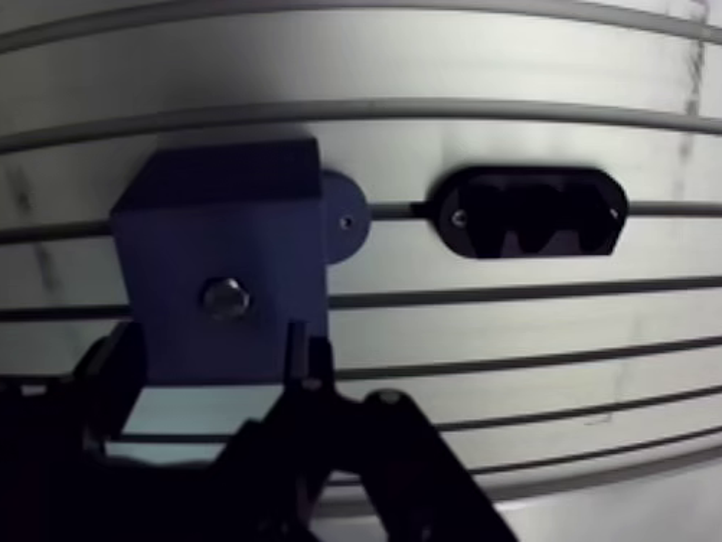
How far apart, point to point, are point (437, 260) and point (637, 69) in cm?
About 14.3 cm, straight-line.
How far is point (617, 162) from me, looking through this camera in cm?
The camera is 25.8 cm from point (617, 162).
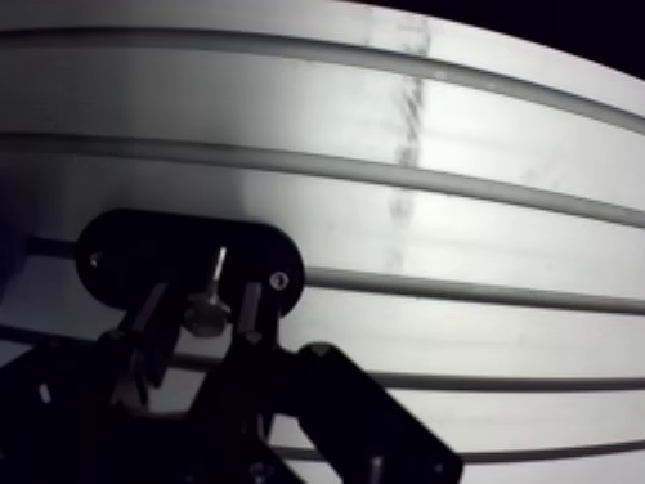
How far apart, point to point, are point (447, 32) and point (348, 39) in cm?
About 4.5 cm, straight-line.
How far is point (447, 32) from me, looking through this camera in cm?
The camera is 20.2 cm from point (447, 32).
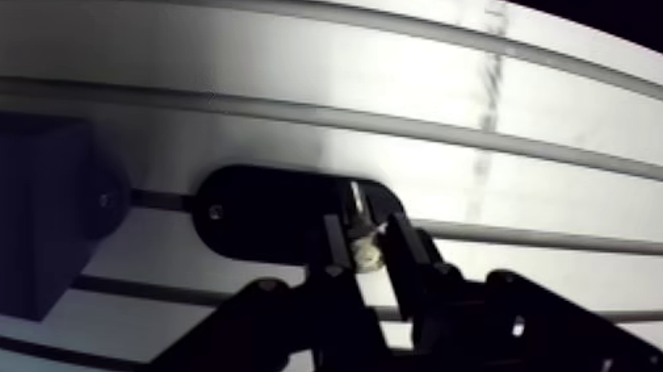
How far apart, point to point, are point (545, 200) and point (68, 9) in cm?
About 27.0 cm, straight-line.
How far is point (68, 9) from me, looking through this camera in cm?
The camera is 20.8 cm from point (68, 9).
